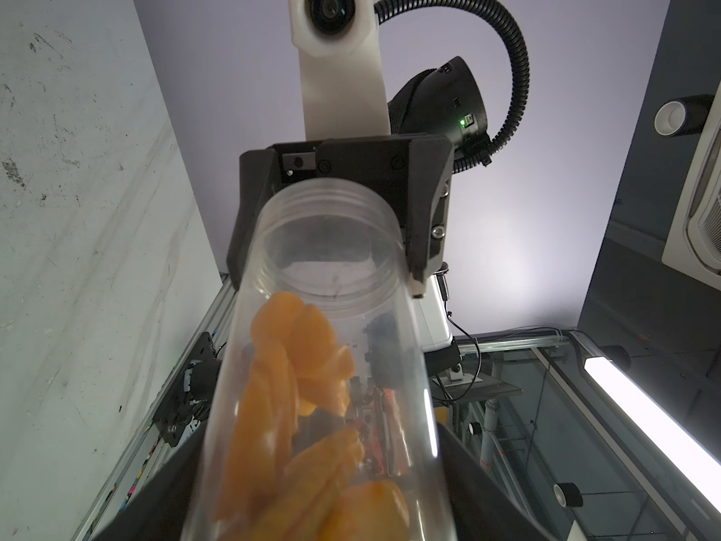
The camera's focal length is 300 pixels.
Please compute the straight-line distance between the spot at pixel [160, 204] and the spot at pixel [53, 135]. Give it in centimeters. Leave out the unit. 19.3
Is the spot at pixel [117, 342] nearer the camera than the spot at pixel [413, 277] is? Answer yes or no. no
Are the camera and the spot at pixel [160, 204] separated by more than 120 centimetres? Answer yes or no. no
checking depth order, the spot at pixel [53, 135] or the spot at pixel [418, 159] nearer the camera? spot at pixel [418, 159]
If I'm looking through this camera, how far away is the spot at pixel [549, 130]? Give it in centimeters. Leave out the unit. 69.1
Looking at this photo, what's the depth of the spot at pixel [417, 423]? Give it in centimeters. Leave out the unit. 7.1
